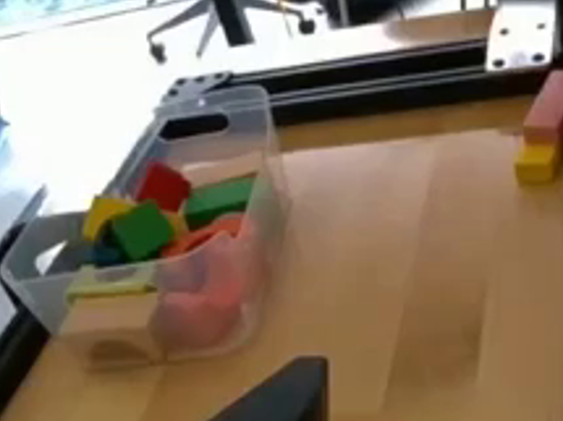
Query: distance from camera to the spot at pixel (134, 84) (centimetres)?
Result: 323.0 centimetres, roughly.
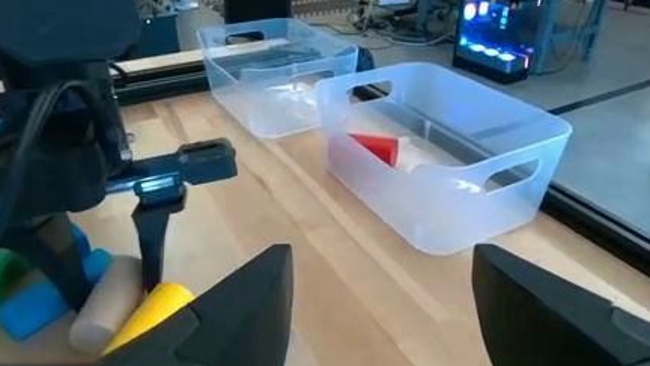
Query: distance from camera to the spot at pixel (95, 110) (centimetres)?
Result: 24.1 centimetres, roughly.
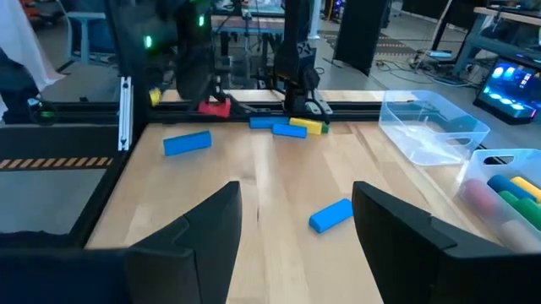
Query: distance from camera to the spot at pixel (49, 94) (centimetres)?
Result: 244.5 centimetres, roughly.
